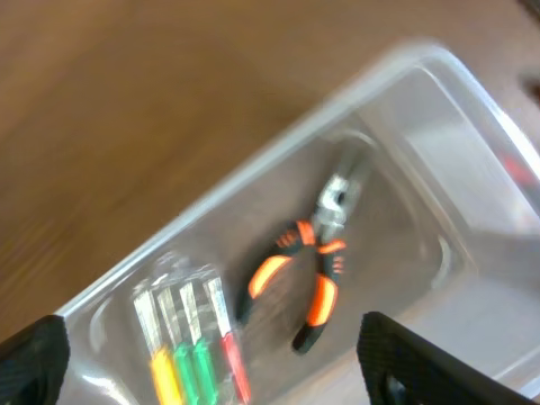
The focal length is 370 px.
[request] Which is the shorter reach from the fingertips, the red pliers at x=313, y=232 or the container at x=458, y=235?
[reply] the red pliers
